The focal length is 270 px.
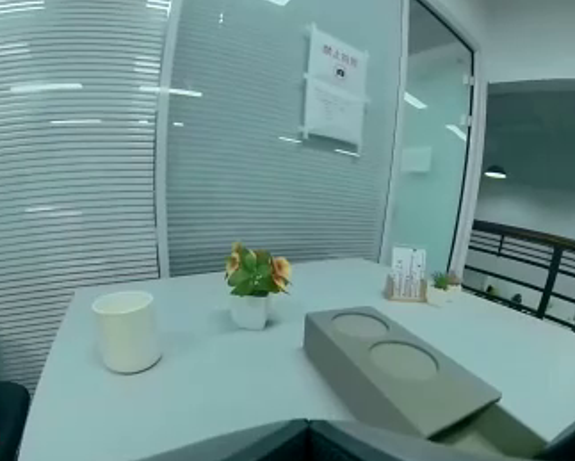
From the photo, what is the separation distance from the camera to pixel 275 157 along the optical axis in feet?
3.45

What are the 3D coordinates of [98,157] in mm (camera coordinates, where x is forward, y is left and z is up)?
(759, 577, 246)

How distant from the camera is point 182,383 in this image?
0.948 ft

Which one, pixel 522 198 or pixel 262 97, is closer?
pixel 262 97

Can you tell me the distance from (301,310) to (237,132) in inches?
27.88

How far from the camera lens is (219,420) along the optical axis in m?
0.23

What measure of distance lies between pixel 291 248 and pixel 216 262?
1.052ft

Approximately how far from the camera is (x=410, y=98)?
55.88 inches

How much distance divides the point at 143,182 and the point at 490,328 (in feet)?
3.42

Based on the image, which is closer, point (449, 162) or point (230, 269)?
point (230, 269)

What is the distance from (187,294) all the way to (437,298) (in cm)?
60.1

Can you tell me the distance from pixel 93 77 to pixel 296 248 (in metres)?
0.95

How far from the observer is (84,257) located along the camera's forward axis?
0.76 m

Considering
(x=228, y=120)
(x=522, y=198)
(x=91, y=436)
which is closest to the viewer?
(x=91, y=436)

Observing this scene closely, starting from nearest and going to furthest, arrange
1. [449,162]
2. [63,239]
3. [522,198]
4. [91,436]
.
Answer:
1. [91,436]
2. [63,239]
3. [449,162]
4. [522,198]

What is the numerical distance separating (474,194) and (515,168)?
4.47m

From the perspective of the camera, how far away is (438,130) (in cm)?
160.1

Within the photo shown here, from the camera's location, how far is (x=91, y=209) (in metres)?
0.76

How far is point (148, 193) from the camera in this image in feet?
2.78

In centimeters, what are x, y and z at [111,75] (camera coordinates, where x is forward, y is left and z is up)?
(74.0, 54.0, 50.1)

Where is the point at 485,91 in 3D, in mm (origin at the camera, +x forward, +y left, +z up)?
(1732, -1464, 1142)

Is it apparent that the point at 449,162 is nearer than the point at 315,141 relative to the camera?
No

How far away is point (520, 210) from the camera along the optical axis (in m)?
4.63
